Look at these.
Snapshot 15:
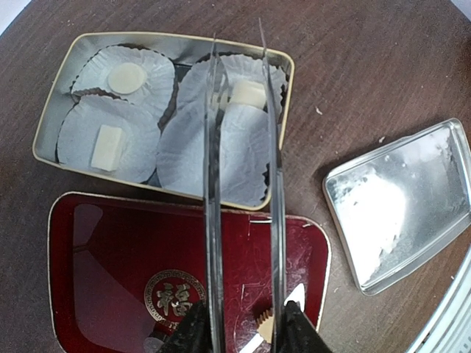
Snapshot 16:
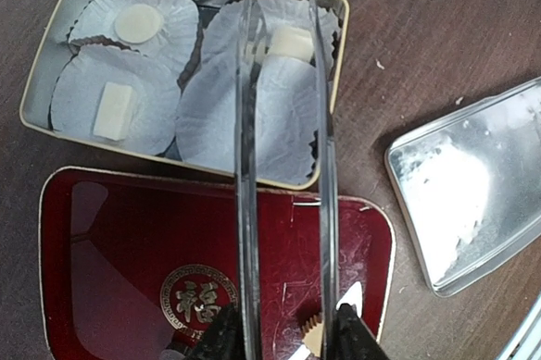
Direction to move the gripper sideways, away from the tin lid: left.
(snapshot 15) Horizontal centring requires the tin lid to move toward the left.
